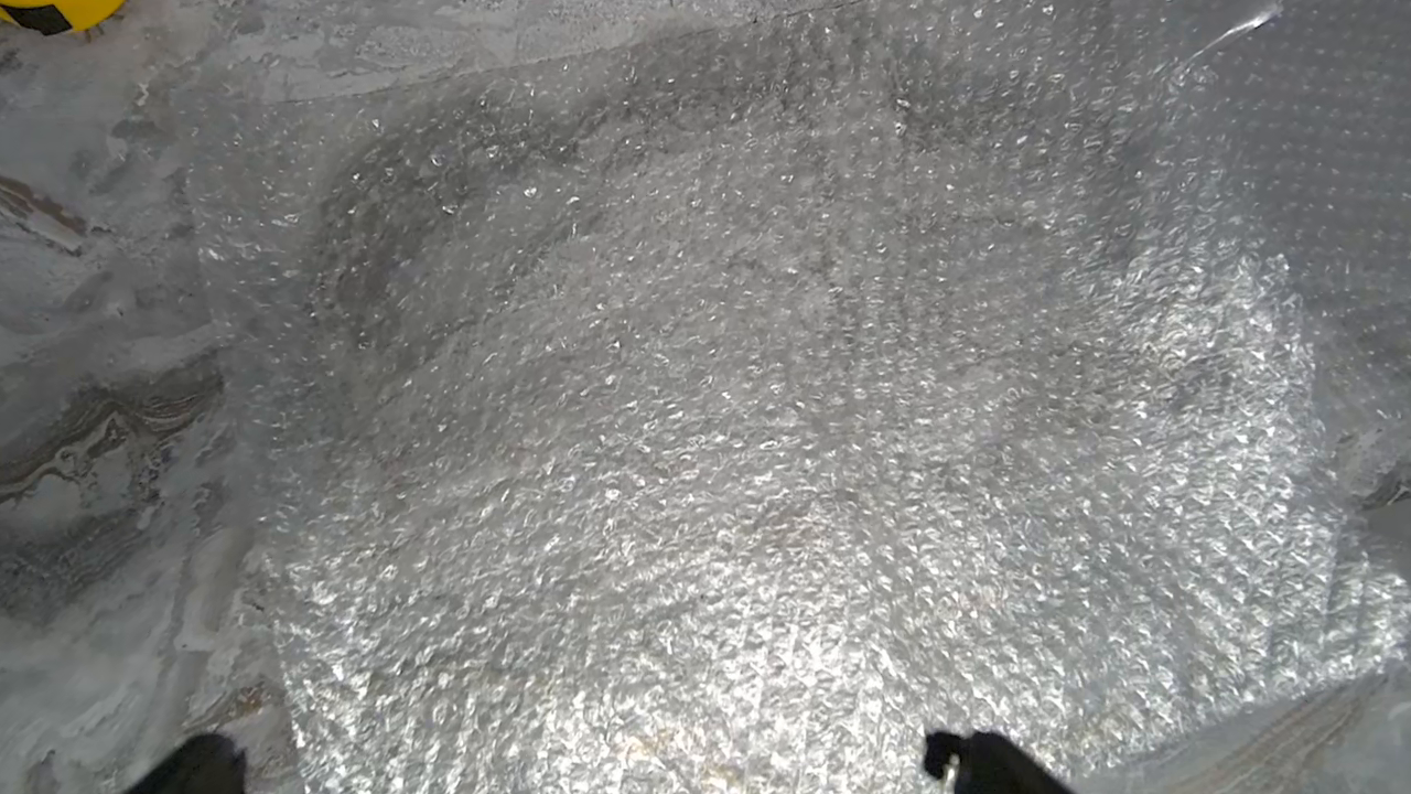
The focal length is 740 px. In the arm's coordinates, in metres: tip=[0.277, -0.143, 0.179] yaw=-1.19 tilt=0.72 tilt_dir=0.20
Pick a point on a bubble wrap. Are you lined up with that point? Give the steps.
Bubble wrap: at (764, 485)
Where the gripper would land if lowered vertically: (530, 645)
Error right in the image ~ 0.086 m
Error up in the image ~ 0.054 m
Image right, in the arm's axes = (cos(yaw), sin(yaw)) = (cos(-1.19), sin(-1.19)) = (0.372, -0.928)
Image up, in the arm's axes = (-sin(yaw), cos(yaw)) = (0.928, 0.372)
Move = error right * image right + error up * image up = 0.086 * (0.372, -0.928) + 0.054 * (0.928, 0.372) = (0.082, -0.060) m
New position = tip + move = (0.277, -0.143) + (0.082, -0.060) = (0.359, -0.203) m
Distance to move = sqrt(0.082**2 + (-0.060)**2) = 0.102 m
Lined up (within 0.02 m)? 0.102 >= 0.02, so no
